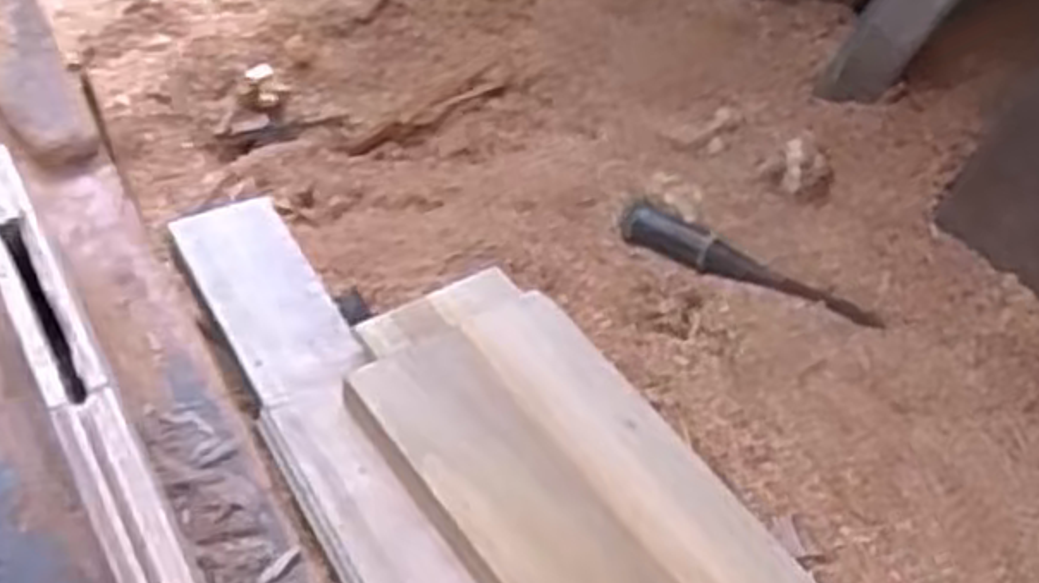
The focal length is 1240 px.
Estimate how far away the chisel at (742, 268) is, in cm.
113.9
